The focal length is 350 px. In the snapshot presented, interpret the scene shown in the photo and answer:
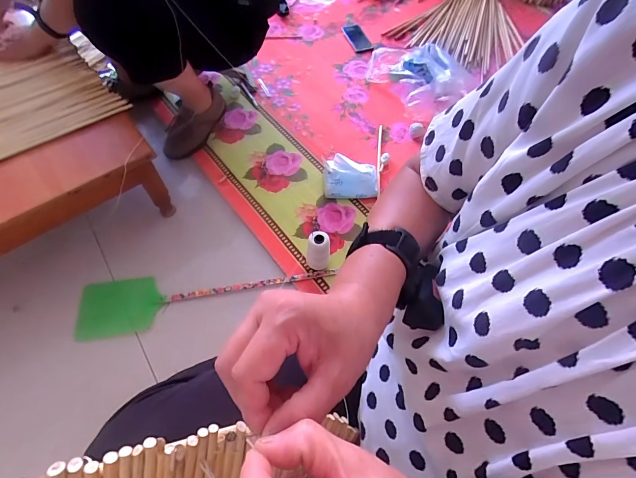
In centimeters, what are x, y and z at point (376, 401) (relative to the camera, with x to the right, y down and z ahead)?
(6.1, 16.9, 36.1)

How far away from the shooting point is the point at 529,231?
22.2 cm

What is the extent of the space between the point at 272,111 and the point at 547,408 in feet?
3.373

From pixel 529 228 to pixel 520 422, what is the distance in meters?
0.129

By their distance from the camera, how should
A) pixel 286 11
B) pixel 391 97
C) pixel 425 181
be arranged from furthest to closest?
pixel 286 11 → pixel 391 97 → pixel 425 181

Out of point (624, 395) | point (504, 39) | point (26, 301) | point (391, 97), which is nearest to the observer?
point (624, 395)

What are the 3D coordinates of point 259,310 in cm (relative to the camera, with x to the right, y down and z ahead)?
(-3.7, 4.5, 21.7)

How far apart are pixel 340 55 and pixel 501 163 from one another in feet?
3.574

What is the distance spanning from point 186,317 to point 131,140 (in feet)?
1.273

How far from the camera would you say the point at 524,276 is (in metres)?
0.219

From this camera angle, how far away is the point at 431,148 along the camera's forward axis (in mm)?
350

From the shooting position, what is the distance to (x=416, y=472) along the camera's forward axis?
1.052ft

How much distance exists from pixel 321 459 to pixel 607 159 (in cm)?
21.4

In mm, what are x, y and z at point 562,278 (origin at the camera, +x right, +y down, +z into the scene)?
(137, 22, 193)

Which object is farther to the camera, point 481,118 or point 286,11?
point 286,11

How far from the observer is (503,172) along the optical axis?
24.5 cm

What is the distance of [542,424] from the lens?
215mm

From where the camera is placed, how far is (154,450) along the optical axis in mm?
226

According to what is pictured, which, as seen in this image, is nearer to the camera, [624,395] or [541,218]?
[624,395]

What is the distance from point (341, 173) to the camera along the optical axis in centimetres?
90.1

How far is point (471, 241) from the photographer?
10.87 inches

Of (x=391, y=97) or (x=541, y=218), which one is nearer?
(x=541, y=218)

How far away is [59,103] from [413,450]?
881 millimetres
